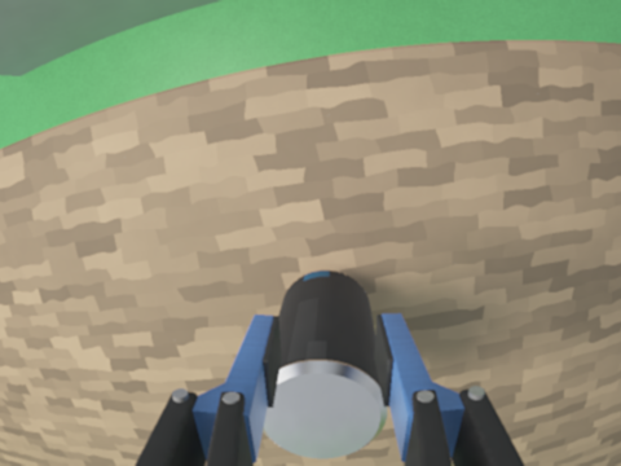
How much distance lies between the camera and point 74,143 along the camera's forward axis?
0.269 meters

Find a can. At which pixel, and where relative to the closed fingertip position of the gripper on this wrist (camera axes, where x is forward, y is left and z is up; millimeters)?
[326,369], offset (13, 0, -19)

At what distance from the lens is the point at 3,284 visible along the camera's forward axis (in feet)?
1.022

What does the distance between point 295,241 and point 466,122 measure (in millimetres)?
146

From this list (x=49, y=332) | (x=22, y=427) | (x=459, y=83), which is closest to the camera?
(x=459, y=83)

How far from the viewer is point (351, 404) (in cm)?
17.1

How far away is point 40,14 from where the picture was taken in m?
0.615

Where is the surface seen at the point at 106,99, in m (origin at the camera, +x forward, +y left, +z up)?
(0.959, 0.572, 0.372)

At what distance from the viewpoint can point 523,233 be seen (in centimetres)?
26.7

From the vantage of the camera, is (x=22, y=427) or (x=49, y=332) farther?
(x=22, y=427)

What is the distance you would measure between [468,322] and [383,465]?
17.3cm

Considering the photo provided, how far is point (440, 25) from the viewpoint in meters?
0.858

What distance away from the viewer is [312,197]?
27.0cm

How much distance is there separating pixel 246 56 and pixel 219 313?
31.48 inches

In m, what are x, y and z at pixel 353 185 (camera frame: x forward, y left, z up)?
(0.266, -0.029, 0.032)

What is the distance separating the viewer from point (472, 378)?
11.94 inches

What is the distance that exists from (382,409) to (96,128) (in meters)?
0.273

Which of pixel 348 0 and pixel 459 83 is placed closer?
pixel 459 83
